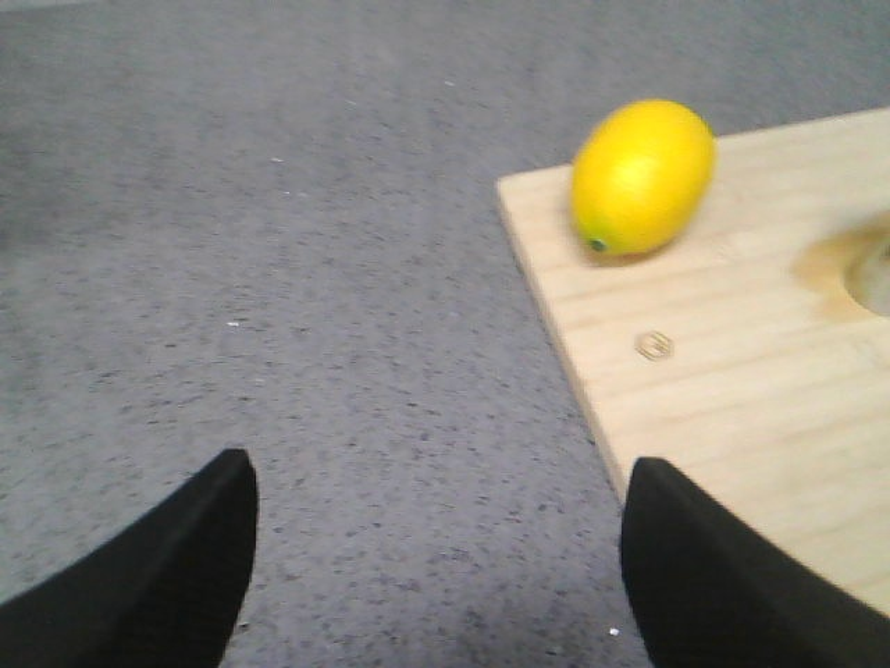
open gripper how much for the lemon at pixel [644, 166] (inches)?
about 2.5 inches
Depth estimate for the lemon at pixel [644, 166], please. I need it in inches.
about 12.6 inches
